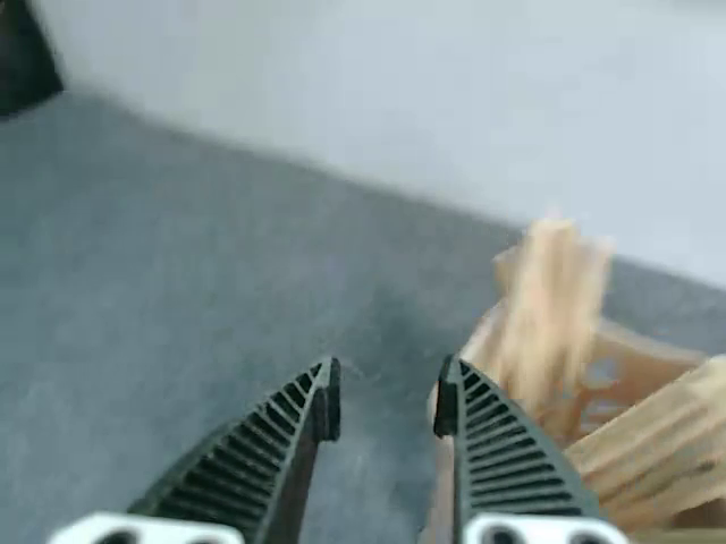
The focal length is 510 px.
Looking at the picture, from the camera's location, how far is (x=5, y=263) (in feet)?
1.417

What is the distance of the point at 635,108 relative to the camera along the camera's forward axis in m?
0.357

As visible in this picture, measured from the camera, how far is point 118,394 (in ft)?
1.116

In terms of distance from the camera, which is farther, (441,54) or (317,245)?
(317,245)

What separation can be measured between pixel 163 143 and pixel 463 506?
58.5 centimetres

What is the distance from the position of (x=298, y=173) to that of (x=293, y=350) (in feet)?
0.764

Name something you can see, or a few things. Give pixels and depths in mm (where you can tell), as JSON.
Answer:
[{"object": "basket", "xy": [600, 380]}, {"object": "pale wall", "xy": [398, 91], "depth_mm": 439}]

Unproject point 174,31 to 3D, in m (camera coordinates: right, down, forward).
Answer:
(-0.201, -0.241, 0.512)

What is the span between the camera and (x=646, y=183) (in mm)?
388

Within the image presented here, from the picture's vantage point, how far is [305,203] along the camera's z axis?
0.498m

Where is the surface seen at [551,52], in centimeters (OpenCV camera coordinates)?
(12.3, -15.5, 36.0)

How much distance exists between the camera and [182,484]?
8.3cm

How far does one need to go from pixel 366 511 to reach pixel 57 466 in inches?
7.33

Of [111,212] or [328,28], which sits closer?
[328,28]

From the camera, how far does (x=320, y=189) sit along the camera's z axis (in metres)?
0.515

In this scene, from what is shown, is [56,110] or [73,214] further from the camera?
[56,110]

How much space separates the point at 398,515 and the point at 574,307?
0.565 feet

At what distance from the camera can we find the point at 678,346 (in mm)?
374
